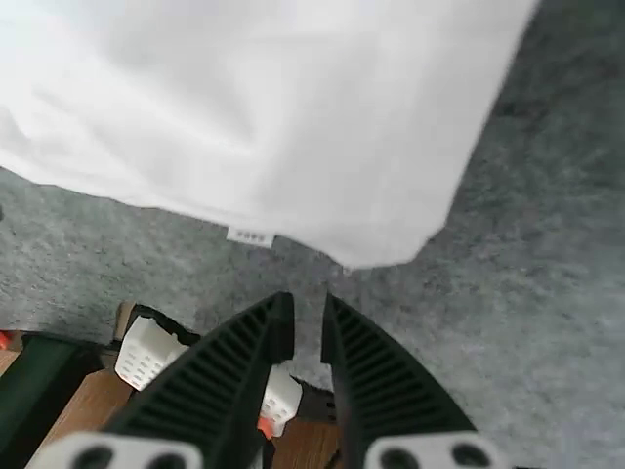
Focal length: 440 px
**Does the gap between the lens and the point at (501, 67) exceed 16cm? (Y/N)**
N

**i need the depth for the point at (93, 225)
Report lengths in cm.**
I'd say 19.0cm.

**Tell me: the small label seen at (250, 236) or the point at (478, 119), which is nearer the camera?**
The nearer one is the point at (478, 119).

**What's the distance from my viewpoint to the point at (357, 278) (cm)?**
About 17.1cm from the camera.

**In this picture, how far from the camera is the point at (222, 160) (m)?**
Estimated at 0.144m.

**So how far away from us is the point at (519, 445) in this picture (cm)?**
Close to 22.8cm.

